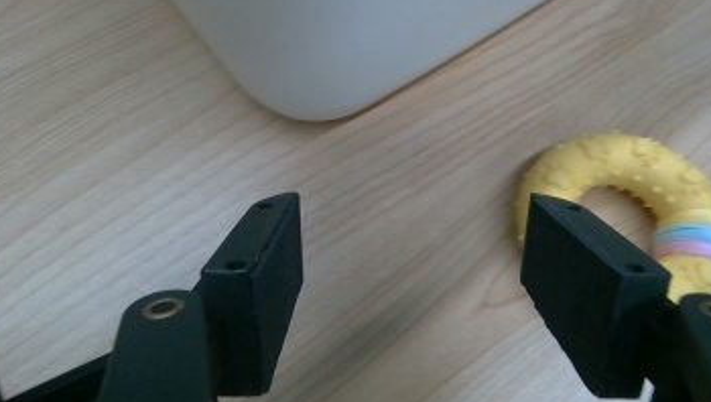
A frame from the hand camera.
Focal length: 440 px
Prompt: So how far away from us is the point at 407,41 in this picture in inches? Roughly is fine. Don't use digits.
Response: Six inches.

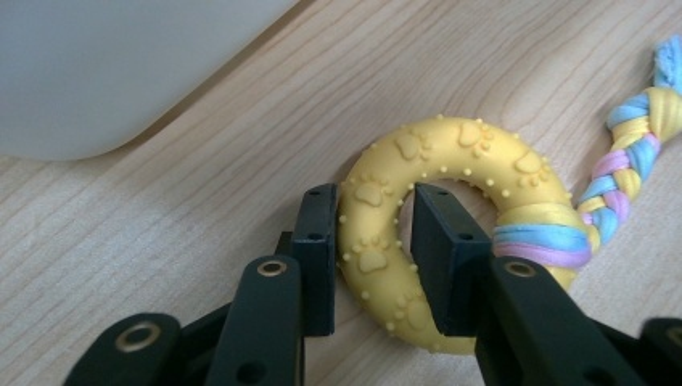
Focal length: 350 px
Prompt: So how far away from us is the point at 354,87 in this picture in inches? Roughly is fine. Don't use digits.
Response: Five inches.

